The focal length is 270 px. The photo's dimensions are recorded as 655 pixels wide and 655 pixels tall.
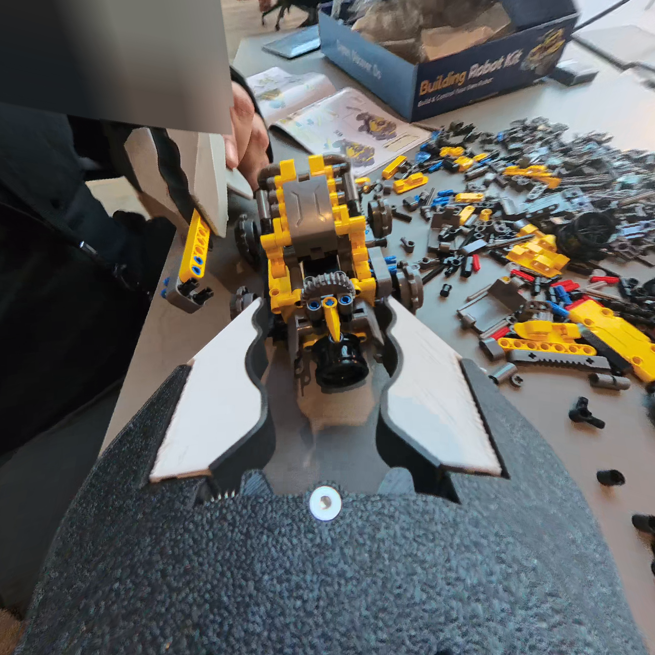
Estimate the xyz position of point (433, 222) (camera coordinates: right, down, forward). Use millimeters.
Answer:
(96, -95, 247)

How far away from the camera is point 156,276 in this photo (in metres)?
0.35

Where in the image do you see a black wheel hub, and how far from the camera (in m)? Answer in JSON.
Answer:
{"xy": [340, 361], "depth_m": 0.137}

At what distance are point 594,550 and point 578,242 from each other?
23.0 cm

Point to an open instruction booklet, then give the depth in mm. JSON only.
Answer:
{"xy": [347, 127], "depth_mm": 357}

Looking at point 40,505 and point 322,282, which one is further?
point 40,505

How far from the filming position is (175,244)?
0.27 metres

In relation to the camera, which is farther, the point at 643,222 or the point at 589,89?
the point at 589,89

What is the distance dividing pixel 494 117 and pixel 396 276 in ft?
1.09

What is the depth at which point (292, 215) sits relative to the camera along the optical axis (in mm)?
144

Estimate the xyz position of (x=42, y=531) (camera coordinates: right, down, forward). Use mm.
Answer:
(-221, 158, 213)

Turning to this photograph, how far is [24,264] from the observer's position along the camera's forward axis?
21.4cm

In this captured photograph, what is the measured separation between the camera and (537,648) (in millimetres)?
37

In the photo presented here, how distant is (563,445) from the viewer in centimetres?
15.3

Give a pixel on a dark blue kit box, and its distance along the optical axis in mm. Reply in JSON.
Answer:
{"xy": [461, 70], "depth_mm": 328}

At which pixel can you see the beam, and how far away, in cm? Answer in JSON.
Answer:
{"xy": [196, 247], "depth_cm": 14.0}

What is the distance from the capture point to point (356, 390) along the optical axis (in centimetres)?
18.1

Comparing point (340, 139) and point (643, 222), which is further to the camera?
point (340, 139)

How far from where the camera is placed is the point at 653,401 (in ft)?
0.51

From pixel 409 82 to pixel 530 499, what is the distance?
0.43m

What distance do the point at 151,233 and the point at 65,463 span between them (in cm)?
29.5
